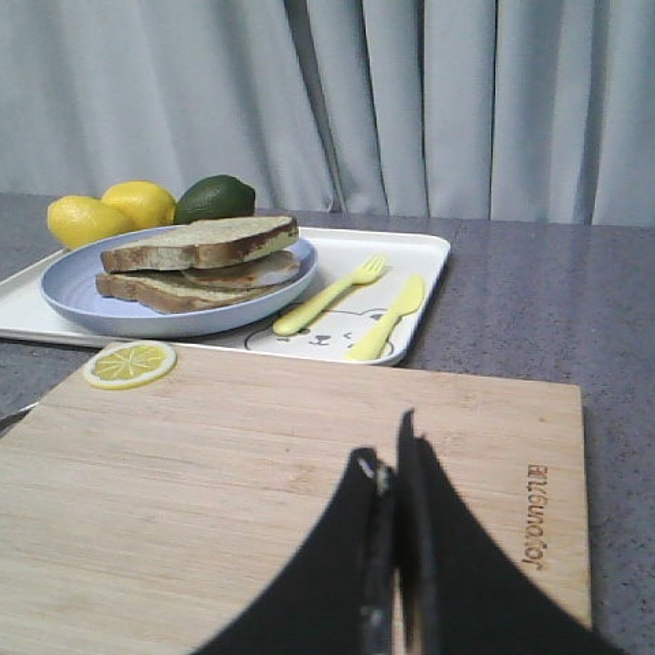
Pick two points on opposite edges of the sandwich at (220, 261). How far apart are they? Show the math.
Real span ≈ 16.1 cm
Endpoints: (95, 281), (289, 251)
Apparent span = √((289 - 95)² + (281 - 251)²) = 196 px
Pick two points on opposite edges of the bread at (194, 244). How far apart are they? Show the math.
Real span ≈ 16.3 cm
Endpoints: (102, 251), (297, 237)
Apparent span = √((297 - 102)² + (251 - 237)²) = 196 px
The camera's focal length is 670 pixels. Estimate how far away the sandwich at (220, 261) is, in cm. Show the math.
Depth = focal length × real span / apparent span = 670 × 16.1 / 196 = 55.0 cm
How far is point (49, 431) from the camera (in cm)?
38.8
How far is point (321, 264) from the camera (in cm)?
64.8
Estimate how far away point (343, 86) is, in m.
0.732
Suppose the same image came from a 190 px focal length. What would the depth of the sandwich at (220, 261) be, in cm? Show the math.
Depth = focal length × real span / apparent span = 190 × 16.1 / 196 = 15.6 cm
